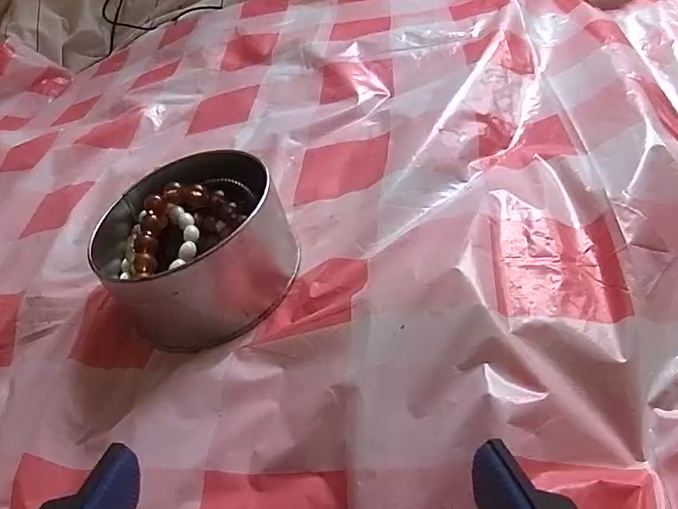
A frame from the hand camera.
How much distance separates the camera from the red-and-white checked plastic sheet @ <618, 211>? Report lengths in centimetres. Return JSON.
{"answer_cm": 17.8}
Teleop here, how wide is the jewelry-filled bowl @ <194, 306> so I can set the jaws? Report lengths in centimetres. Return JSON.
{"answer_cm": 8.7}
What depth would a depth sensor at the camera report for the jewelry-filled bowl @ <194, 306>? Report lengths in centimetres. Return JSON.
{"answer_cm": 21.3}
